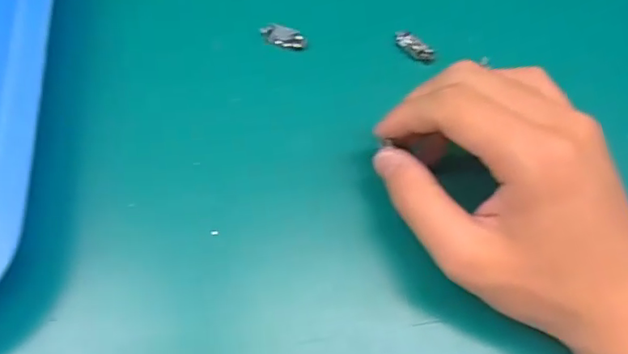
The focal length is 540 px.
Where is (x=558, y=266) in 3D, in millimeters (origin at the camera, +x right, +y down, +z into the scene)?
(93, 34, 214)

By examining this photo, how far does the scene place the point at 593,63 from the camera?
1.204 feet

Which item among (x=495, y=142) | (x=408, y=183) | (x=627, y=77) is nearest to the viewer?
(x=495, y=142)

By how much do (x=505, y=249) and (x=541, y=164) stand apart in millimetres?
38

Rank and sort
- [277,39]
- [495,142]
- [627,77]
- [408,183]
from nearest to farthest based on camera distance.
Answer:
[495,142] → [408,183] → [277,39] → [627,77]

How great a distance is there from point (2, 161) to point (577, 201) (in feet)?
0.773

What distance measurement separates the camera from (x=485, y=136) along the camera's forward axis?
0.213 metres

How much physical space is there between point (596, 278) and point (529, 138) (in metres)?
0.059

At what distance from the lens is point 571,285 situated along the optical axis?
0.702 feet

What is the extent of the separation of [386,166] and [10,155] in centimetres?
16.9

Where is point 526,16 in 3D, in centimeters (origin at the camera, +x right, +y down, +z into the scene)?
(14.7, -11.2, 38.2)

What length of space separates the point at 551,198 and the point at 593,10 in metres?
0.231

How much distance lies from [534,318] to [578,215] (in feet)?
0.166

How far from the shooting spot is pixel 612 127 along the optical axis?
14.05 inches

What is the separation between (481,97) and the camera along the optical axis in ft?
0.720

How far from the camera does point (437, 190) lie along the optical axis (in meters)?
0.240

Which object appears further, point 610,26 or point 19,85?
point 610,26

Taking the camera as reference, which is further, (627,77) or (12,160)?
(627,77)

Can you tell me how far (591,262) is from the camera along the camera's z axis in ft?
0.690

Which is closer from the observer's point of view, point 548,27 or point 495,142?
point 495,142

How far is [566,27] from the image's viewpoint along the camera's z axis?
0.379 m

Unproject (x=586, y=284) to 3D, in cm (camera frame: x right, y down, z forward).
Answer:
(10.3, 4.0, 21.2)

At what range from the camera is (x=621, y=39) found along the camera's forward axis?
0.364 meters
